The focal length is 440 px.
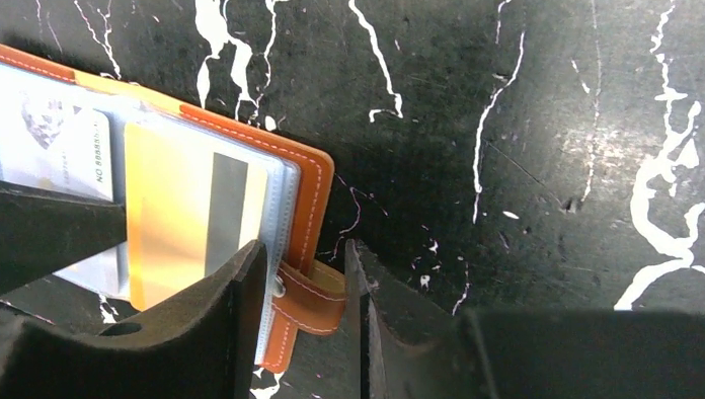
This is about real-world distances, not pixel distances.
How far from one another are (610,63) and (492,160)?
0.036m

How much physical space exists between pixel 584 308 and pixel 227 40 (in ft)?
0.450

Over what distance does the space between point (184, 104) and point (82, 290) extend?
129 mm

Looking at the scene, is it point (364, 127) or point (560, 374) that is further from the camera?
point (364, 127)

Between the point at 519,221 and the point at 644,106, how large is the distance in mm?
42

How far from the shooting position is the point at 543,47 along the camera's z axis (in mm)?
111

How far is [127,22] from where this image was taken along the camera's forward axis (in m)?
0.144

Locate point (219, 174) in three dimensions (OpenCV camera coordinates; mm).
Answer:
(-45, -8, 146)

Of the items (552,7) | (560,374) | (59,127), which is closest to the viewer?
(560,374)

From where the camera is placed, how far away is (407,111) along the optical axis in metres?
0.128

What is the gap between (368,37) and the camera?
0.403ft

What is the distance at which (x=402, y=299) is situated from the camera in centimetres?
9.2

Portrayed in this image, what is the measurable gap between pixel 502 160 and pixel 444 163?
0.016m

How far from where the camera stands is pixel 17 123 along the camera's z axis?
16.1 cm

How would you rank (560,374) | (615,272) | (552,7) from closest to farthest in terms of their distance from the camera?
(560,374), (552,7), (615,272)

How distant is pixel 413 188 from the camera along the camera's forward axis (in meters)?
0.137

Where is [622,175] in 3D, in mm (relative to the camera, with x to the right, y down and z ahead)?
(70, -6, 118)

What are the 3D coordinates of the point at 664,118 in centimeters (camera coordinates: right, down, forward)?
(7.5, -2.0, 11.0)

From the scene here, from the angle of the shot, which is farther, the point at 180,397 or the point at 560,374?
the point at 180,397

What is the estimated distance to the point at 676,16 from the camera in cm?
10.1

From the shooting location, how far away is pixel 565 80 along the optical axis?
0.113 metres

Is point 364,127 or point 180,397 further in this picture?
point 364,127

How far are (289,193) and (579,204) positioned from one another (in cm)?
8.6
